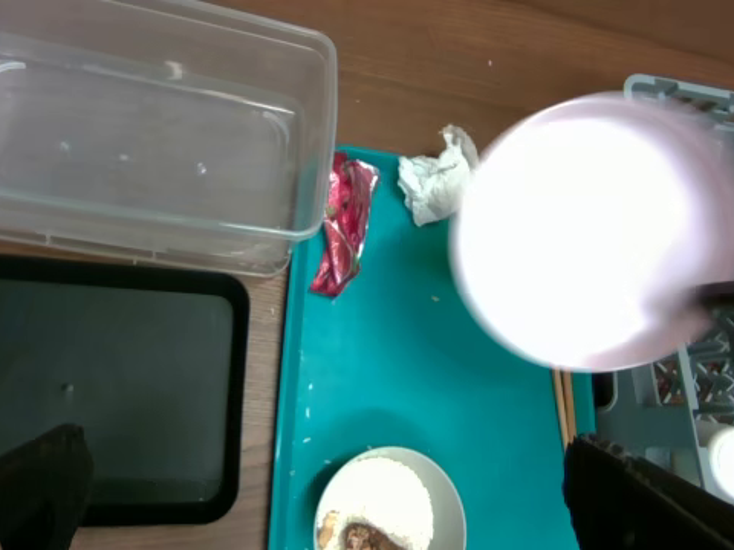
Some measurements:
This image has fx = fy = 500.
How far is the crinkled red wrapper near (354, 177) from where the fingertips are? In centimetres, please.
39.2 cm

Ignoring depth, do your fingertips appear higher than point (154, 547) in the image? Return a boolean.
True

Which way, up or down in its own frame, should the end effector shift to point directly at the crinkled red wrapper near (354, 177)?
Down

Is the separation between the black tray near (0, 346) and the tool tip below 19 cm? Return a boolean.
False

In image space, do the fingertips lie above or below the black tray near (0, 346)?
Below

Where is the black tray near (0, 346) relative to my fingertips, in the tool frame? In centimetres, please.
Left by 25.3 cm, then down by 14.3 cm, then forward by 24.5 cm

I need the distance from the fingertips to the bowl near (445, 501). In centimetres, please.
35.1 cm

